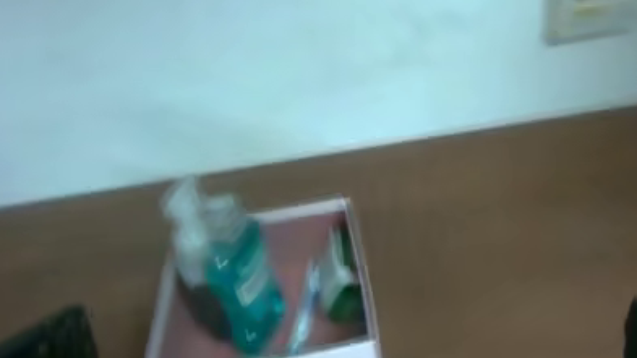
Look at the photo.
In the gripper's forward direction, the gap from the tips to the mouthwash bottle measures 313mm.
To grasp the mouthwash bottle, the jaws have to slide left.
